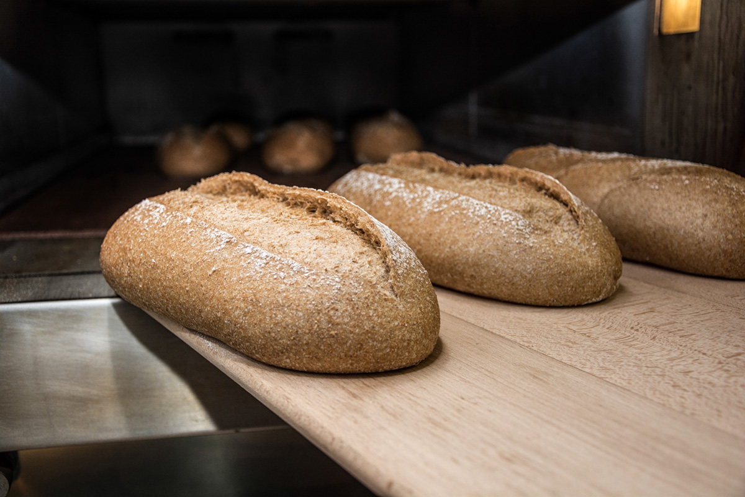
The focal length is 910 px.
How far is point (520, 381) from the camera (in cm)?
57.5
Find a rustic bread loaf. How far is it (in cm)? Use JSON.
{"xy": [276, 274], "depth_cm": 59.7}
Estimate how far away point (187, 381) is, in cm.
77.3
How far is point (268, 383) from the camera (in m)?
0.578
